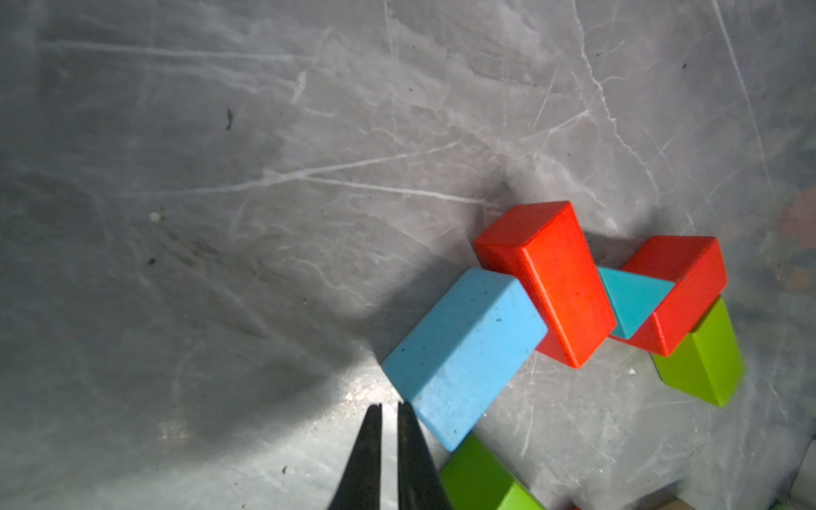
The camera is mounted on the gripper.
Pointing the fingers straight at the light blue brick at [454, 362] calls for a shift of 0.019m to the right and 0.014m up.
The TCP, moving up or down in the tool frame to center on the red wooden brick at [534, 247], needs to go 0.043m up.
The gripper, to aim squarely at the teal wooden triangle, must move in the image up.
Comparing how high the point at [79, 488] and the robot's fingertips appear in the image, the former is lower.
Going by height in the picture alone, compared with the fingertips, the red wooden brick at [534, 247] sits higher.
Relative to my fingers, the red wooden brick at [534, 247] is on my right.
